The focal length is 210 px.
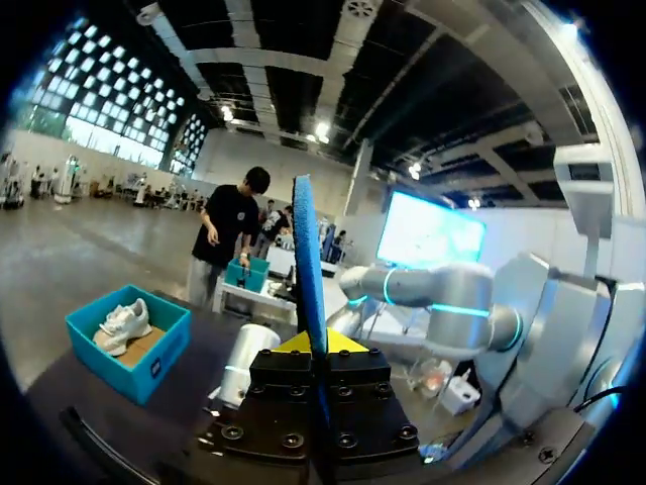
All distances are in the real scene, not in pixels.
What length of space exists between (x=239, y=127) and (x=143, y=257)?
6260 mm

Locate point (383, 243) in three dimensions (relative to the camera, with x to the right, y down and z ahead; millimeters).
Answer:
(572, -43, 1919)

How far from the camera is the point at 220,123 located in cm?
668.7

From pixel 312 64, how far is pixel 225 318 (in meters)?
5.048

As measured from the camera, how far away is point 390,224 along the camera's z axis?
1.898m

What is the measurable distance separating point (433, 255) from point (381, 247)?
0.518m

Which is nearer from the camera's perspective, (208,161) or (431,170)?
(431,170)

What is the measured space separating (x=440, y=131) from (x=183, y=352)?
18.949ft

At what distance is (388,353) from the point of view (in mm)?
2497

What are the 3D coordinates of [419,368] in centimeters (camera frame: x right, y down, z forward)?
(113.0, 138.5, 198.6)

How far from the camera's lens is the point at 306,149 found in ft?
23.495

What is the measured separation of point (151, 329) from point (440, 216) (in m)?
2.212

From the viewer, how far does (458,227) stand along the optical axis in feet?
5.648

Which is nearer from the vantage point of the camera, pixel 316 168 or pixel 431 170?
pixel 431 170

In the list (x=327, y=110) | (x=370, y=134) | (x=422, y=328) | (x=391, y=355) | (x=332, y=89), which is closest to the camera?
(x=391, y=355)

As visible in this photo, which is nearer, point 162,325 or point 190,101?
point 162,325

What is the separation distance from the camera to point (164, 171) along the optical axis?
5772mm

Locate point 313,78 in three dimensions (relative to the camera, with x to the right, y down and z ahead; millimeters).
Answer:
(-188, -4140, 4019)

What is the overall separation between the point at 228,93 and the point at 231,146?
2169 millimetres

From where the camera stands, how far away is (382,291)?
1.784ft

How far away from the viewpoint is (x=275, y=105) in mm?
5436

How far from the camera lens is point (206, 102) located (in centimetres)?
566.4

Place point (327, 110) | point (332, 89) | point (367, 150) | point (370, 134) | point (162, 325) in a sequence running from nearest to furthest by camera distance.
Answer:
point (162, 325) < point (332, 89) < point (327, 110) < point (370, 134) < point (367, 150)
